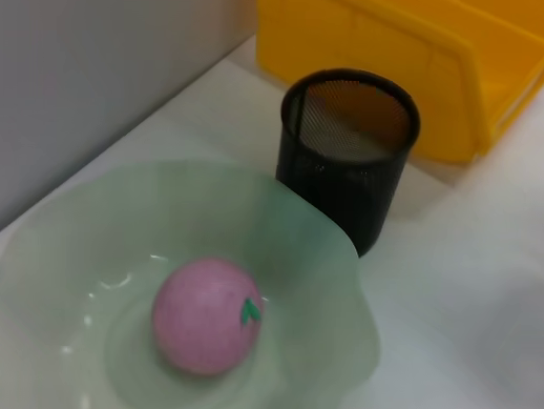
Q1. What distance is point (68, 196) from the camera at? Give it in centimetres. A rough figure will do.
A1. Its depth is about 39 cm.

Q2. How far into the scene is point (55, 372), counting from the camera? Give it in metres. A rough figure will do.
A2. Close to 0.37 m.

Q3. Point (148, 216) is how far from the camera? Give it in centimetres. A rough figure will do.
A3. About 42 cm from the camera.

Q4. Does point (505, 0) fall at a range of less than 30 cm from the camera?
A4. No.

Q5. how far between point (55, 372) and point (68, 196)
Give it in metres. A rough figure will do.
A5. Roughly 0.11 m.

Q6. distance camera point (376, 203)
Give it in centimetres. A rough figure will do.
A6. The camera is 40 cm from point (376, 203).

